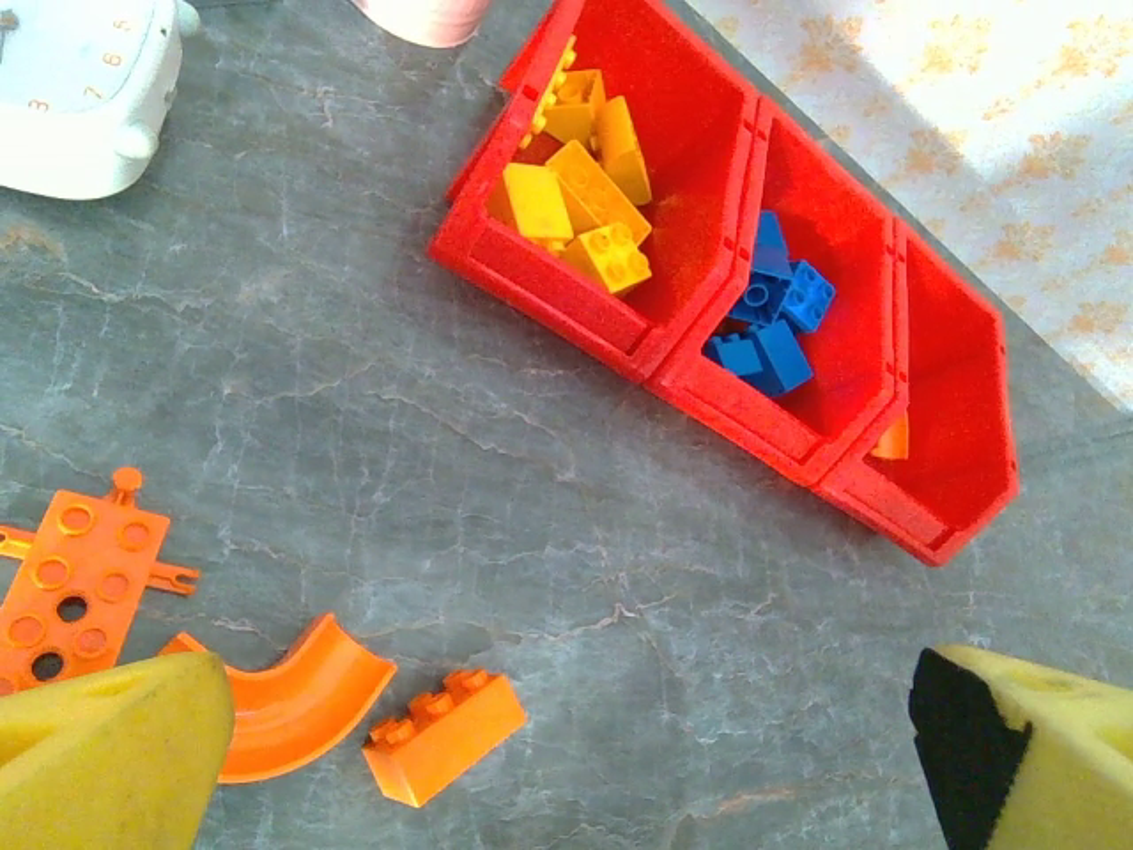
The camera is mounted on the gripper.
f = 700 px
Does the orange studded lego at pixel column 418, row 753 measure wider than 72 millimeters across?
nope
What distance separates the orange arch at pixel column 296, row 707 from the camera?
approximately 226 millimeters
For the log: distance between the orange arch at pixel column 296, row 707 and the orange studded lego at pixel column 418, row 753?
approximately 43 millimeters
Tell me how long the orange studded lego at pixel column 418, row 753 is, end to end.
approximately 53 millimeters
